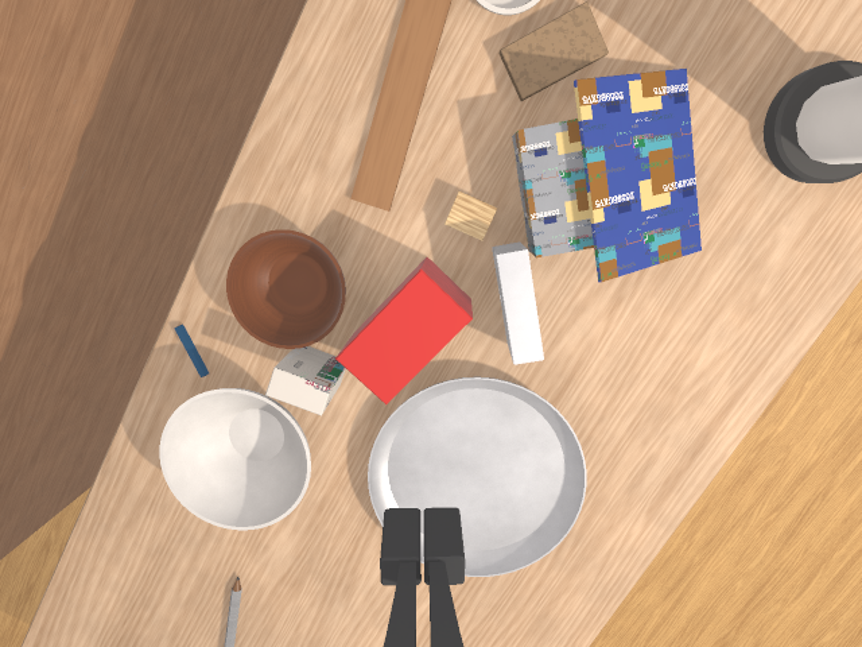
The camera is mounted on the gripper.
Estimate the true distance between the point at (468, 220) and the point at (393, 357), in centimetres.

12.9 centimeters

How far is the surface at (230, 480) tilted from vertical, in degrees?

39°

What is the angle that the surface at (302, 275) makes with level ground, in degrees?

0°

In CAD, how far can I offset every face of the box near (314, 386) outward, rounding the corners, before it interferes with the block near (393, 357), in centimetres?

2.2 centimeters

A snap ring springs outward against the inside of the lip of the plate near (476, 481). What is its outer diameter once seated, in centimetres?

19.3 centimeters

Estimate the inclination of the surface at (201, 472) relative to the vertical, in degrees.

35°

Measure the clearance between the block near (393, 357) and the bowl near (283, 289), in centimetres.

1.6 centimeters

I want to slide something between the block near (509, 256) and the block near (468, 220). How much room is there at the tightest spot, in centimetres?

1.1 centimeters

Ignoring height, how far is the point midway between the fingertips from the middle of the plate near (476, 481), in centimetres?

17.0 centimeters

